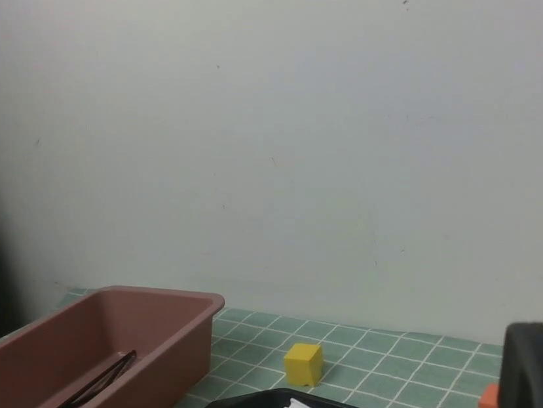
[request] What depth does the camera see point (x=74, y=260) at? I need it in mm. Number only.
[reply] 1113
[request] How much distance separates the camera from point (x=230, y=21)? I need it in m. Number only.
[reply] 0.757
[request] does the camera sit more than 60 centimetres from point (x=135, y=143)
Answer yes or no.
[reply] yes
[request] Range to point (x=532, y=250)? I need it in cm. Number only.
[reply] 62.0
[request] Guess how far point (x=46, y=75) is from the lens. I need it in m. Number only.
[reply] 0.986
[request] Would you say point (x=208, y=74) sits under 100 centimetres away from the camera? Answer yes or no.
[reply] yes
